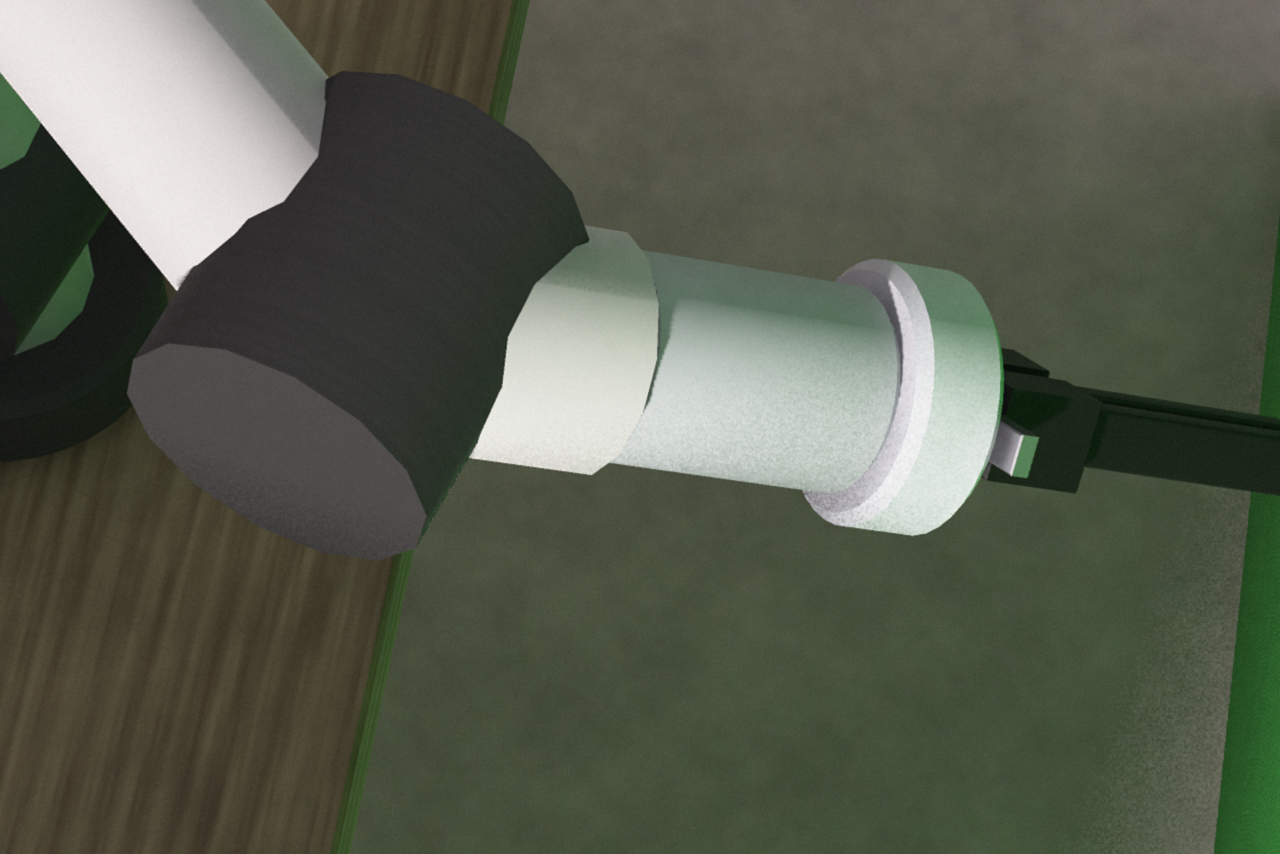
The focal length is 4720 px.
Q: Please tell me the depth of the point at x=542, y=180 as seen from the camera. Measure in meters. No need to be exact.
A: 1.2
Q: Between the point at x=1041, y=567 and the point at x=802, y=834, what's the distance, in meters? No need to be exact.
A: 0.2
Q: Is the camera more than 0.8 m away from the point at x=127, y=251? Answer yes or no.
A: yes
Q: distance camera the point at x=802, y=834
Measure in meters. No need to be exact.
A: 2.6
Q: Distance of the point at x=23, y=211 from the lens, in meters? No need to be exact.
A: 1.6
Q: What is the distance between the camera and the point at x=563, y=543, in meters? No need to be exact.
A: 2.7
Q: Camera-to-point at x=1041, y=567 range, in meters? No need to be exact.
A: 2.7
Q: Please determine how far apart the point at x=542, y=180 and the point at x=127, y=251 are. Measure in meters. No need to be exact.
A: 0.5
